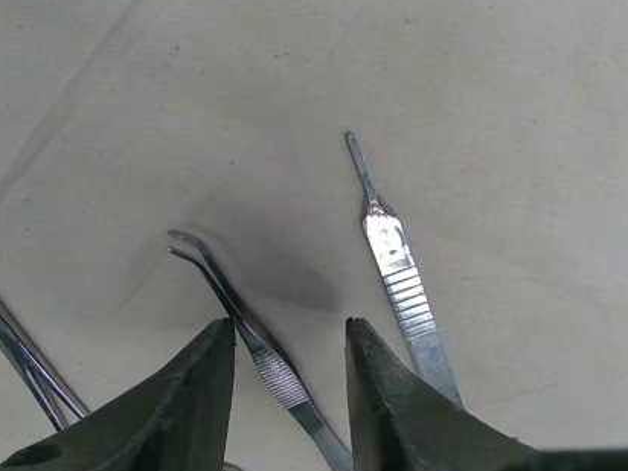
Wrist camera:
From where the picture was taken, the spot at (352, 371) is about 118 mm away.
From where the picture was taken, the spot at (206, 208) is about 144 mm away.
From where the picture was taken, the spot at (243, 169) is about 141 mm away.
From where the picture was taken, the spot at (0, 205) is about 138 mm away.
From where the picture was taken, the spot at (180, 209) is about 143 mm away.
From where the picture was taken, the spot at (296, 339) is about 162 mm away.
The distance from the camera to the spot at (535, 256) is 160 mm.
